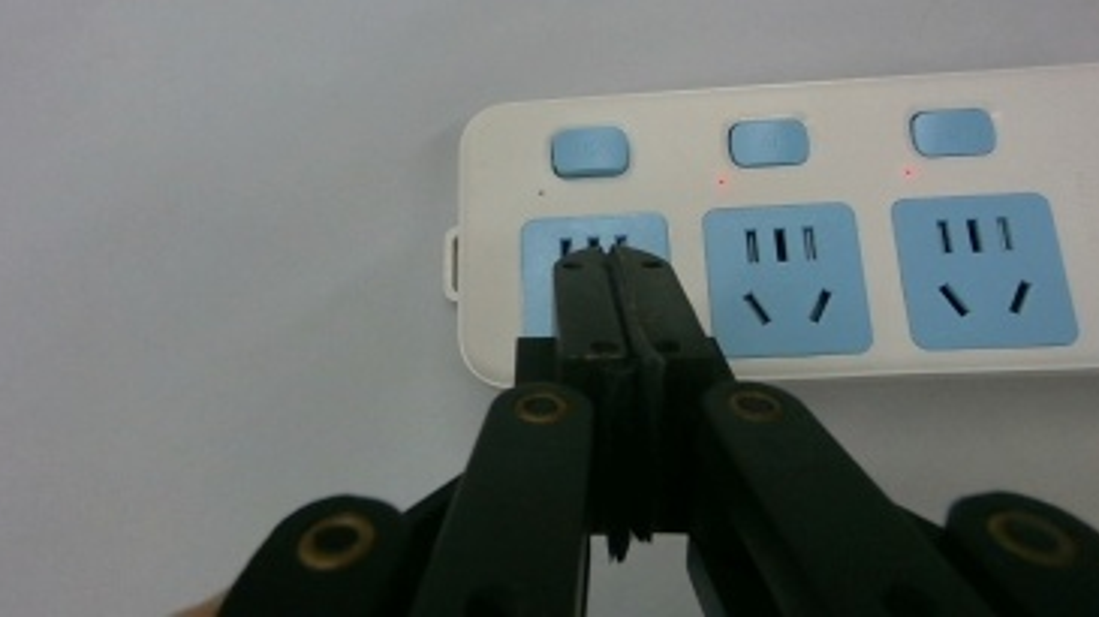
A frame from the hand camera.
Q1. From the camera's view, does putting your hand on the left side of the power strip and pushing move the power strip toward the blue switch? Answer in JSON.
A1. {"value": "no"}

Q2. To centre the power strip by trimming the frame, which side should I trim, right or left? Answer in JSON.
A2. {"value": "left"}

